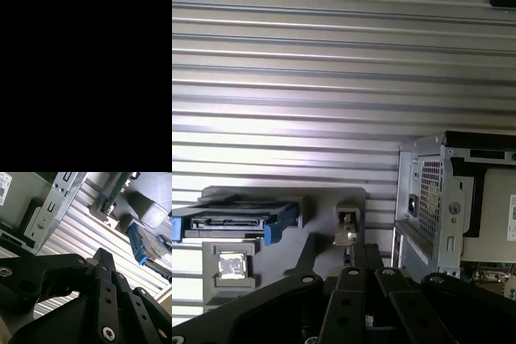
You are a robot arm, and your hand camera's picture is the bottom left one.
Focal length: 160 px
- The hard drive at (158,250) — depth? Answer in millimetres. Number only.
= 268
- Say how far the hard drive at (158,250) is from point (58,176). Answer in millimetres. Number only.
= 201
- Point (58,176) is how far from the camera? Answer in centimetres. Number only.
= 16.4
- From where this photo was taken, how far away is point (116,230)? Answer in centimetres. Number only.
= 36.4
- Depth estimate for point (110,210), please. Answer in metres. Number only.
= 0.263
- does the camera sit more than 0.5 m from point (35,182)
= nope
